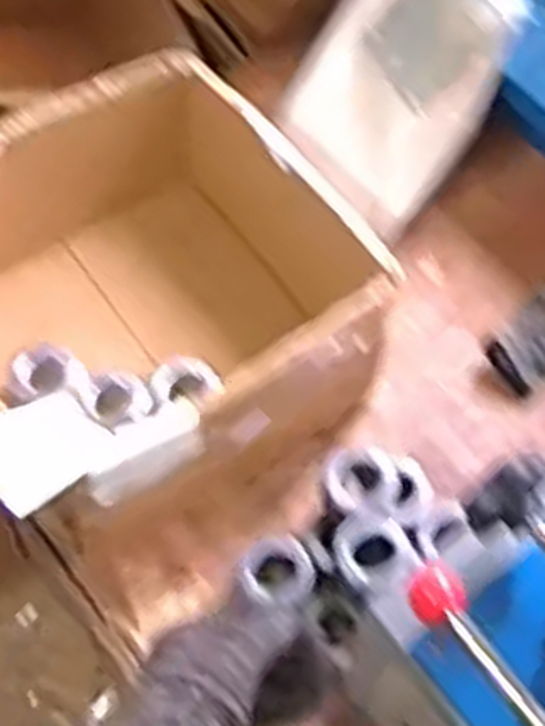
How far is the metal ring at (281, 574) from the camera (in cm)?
97.2
